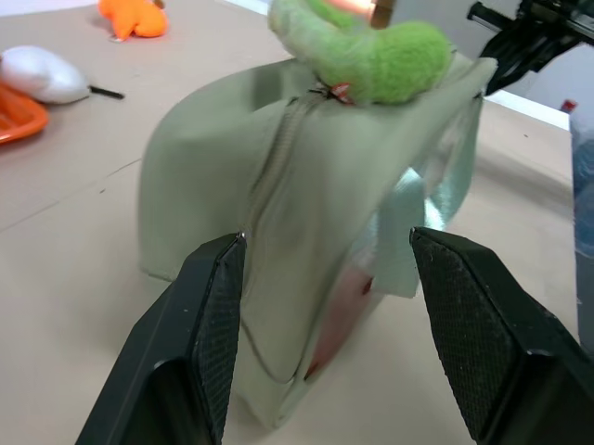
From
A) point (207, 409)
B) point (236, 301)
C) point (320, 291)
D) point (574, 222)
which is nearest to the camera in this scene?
point (207, 409)

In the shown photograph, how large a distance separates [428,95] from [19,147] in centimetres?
33.9

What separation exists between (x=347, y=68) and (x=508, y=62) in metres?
0.21

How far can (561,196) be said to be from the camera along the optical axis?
428 mm

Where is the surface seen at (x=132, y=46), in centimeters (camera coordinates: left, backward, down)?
(23.2, -49.7, -24.4)

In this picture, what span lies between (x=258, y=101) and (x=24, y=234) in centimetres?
21.1

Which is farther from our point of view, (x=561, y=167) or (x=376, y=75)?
(x=561, y=167)

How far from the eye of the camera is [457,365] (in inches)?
2.97

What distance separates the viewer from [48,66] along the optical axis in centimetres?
32.8

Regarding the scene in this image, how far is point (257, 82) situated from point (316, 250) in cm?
7.4

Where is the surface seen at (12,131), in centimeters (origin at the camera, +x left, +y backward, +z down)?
(24.0, -29.9, -7.7)

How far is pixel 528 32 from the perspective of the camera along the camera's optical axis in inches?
10.59

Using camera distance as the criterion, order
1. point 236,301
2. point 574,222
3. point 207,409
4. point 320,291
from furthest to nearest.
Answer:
1. point 574,222
2. point 320,291
3. point 236,301
4. point 207,409

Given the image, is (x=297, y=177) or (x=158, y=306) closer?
(x=158, y=306)

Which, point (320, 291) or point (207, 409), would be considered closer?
point (207, 409)

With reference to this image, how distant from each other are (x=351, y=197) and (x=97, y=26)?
1.941 ft

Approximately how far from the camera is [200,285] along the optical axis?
70mm

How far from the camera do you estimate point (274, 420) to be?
0.574 feet

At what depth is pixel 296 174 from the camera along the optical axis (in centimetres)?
12.4

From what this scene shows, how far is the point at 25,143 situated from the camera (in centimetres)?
31.4

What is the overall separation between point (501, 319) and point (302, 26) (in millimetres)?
114

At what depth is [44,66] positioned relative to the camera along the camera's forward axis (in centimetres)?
32.5

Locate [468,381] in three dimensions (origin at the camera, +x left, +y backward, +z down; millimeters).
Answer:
(-33, -71, 31)
